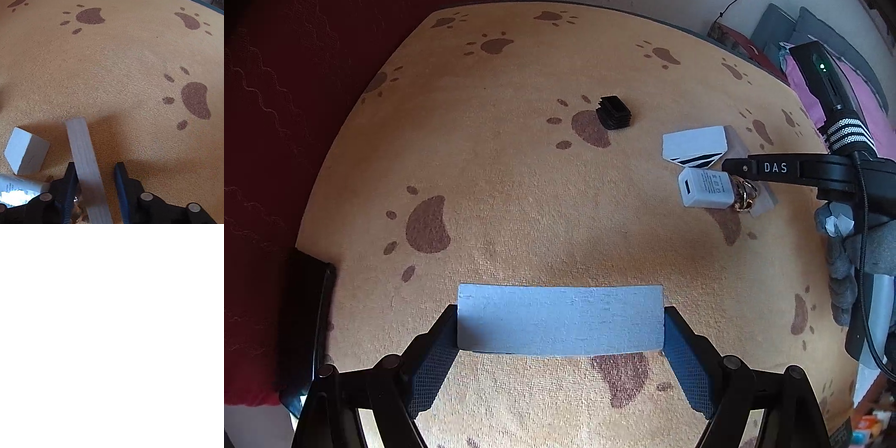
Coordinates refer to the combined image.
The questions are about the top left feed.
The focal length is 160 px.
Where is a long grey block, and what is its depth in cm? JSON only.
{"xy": [89, 171], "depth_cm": 10.0}
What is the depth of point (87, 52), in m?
0.16
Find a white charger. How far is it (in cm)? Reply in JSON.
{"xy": [14, 191], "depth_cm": 10.6}
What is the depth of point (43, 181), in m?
0.13
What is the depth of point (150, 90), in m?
0.14
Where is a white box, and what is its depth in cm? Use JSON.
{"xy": [25, 151], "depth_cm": 9.4}
